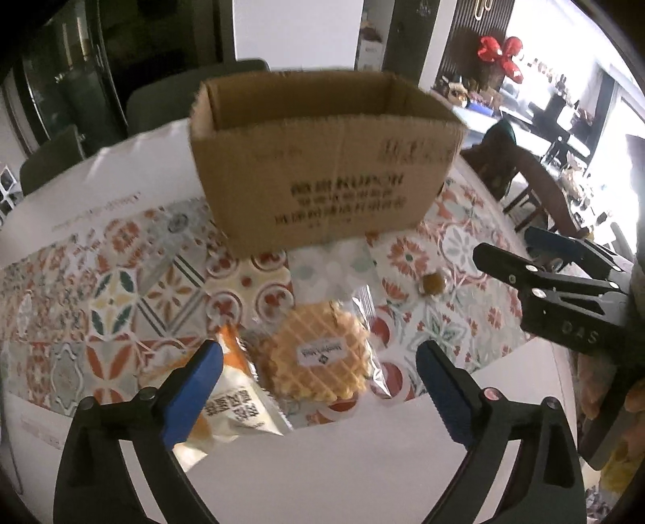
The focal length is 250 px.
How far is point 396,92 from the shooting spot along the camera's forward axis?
0.785ft

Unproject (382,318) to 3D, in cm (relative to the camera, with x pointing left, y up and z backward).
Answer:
(-6.1, -4.4, -23.6)

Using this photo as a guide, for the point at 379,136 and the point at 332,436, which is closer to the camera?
the point at 379,136

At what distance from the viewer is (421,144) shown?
0.171 m

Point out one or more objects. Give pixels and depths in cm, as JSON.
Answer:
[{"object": "white table", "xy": [323, 476], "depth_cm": 16.1}]

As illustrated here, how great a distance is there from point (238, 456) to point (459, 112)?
2439 millimetres

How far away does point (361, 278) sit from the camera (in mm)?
256

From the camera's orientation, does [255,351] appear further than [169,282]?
No

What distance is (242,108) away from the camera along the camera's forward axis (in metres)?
0.226

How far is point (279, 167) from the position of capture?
0.162 meters

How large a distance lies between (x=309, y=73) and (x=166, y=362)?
341 millimetres

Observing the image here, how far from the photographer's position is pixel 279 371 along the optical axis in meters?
0.186

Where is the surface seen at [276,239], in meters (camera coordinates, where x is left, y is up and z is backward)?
(0.043, 0.034, -0.239)

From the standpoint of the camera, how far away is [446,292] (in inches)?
10.05

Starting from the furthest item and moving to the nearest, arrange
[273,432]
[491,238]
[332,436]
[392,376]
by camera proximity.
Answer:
[491,238] > [392,376] > [332,436] > [273,432]

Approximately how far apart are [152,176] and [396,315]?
421 mm

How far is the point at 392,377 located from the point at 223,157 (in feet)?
0.740

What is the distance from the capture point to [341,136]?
151 millimetres
